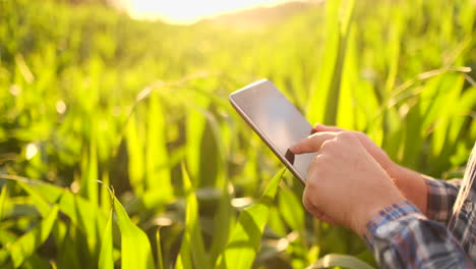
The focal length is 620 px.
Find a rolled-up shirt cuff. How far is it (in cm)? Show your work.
Location: (390, 221)
Edge pixels: (364, 237), (414, 205)
Size in the image = √((414 − 364)² + (237 − 205)²) = 59 px
Actual size ≈ 7.9 cm
Depth = focal length × actual size / size in the image = 620 × 7.9 / 59 = 83.0 cm
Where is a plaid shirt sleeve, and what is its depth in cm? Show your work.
Location: (441, 199)
Edge pixels: (437, 220), (443, 180)
Size in the image = √((443 − 437)² + (220 − 180)²) = 40 px
Actual size ≈ 6.5 cm
Depth = focal length × actual size / size in the image = 620 × 6.5 / 40 = 100.8 cm
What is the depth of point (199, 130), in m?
1.324
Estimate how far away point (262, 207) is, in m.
0.913
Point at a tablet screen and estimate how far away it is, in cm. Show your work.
Location: (275, 121)
Edge pixels: (247, 86), (308, 166)
Size in the image = √((308 − 247)² + (166 − 86)²) = 101 px
Actual size ≈ 16.2 cm
Depth = focal length × actual size / size in the image = 620 × 16.2 / 101 = 99.4 cm
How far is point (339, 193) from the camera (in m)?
0.855
